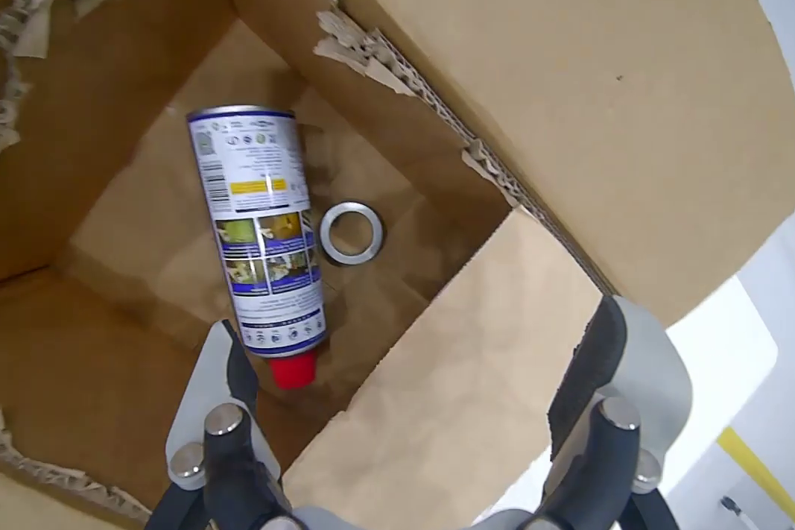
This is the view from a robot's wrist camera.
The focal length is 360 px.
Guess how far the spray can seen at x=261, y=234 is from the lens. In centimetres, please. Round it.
23 centimetres.
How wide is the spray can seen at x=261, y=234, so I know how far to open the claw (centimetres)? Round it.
6 centimetres.
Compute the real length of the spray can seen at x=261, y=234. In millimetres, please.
200 millimetres.
